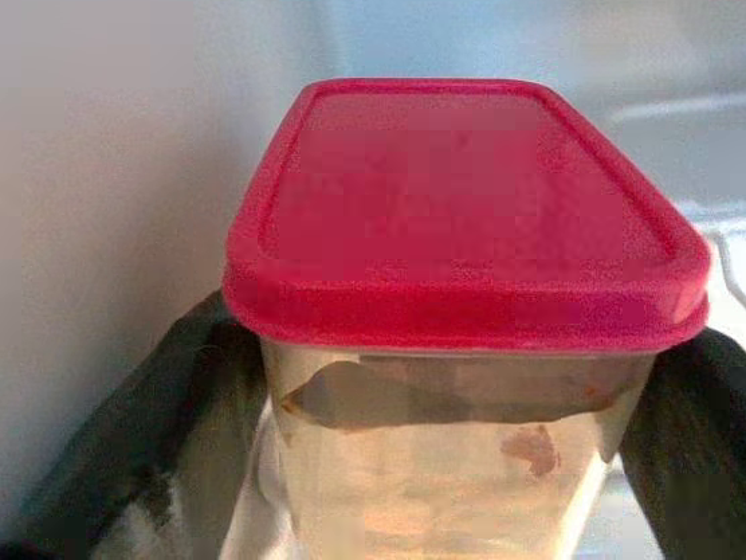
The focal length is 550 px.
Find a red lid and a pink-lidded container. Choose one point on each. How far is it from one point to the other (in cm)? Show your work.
Red lid: at (423, 214), depth ≈ 7.6 cm
Pink-lidded container: at (462, 278), depth ≈ 6.2 cm
Difference in the image plane ≈ 0.8 cm
Depth difference = 7.6 - 6.2 = 1.4 cm
Distance = √(difference in the image plane² + depth difference²) = √(0.8² + 1.4²) = 1.6 cm
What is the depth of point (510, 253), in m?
0.067
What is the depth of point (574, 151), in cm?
9.4
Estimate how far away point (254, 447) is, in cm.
8.4
